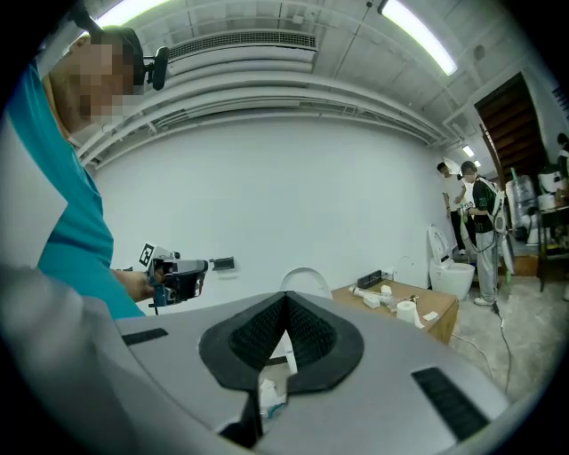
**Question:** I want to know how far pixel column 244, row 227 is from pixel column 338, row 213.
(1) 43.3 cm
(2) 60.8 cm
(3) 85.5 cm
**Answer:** 3

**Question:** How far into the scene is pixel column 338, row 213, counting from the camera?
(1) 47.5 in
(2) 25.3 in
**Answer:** 1

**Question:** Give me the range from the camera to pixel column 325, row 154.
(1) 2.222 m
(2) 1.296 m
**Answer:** 2

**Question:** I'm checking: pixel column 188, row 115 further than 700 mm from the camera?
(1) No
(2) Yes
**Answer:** 2

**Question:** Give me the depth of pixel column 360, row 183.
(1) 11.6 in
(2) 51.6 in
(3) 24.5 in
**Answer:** 2

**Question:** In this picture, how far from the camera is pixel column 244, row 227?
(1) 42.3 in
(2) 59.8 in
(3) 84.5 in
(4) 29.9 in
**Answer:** 1

